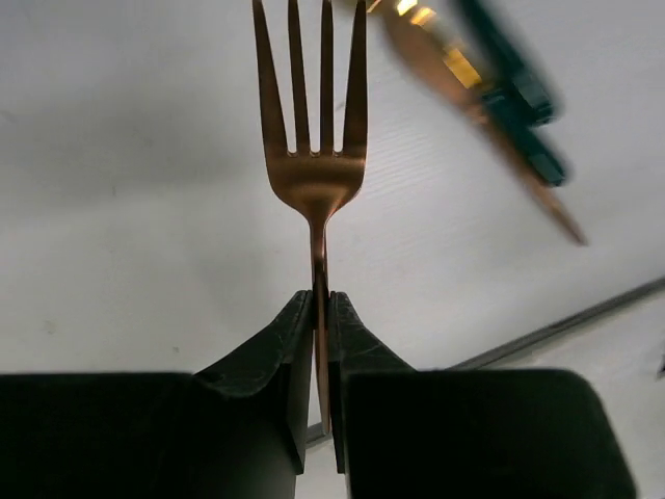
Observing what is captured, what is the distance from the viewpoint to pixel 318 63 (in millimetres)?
186

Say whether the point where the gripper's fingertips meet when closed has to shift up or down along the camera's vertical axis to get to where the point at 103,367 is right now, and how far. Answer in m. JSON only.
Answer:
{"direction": "down", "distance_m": 0.050}

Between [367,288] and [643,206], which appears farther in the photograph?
[643,206]

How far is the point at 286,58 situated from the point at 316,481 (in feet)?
1.07

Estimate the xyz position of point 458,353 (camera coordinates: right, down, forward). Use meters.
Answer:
(0.097, 0.078, 0.320)

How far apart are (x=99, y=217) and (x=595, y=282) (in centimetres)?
34.9

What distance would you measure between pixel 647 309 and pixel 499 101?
0.27 meters

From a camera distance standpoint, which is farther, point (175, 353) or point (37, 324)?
point (175, 353)

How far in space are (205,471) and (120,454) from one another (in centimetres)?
1.2

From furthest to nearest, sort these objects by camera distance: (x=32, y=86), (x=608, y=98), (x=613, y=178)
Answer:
(x=613, y=178)
(x=608, y=98)
(x=32, y=86)

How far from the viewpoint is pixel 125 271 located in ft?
0.70

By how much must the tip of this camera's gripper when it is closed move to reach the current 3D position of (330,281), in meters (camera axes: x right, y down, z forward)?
(0.003, 0.000, 0.102)

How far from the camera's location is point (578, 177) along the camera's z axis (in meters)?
0.26

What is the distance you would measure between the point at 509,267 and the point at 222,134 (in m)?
0.21

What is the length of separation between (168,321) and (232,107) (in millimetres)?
126

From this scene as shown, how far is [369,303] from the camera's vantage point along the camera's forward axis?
26.9 cm

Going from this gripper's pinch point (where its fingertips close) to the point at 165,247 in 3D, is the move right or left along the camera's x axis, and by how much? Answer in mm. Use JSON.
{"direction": "left", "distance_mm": 83}

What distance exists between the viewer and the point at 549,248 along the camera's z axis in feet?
0.95

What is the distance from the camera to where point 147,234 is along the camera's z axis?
20.7 centimetres

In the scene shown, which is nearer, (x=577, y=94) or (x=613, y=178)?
(x=577, y=94)

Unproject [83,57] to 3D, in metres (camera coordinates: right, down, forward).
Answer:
(-0.103, -0.081, 0.164)

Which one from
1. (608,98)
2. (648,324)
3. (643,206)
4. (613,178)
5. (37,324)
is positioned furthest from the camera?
(648,324)

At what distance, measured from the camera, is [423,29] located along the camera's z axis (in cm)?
19.2

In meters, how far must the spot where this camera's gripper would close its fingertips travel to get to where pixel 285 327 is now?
0.04

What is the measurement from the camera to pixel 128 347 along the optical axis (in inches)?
9.29

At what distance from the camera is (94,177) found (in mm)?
187

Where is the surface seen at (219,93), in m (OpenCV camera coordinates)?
(-0.053, -0.074, 0.184)
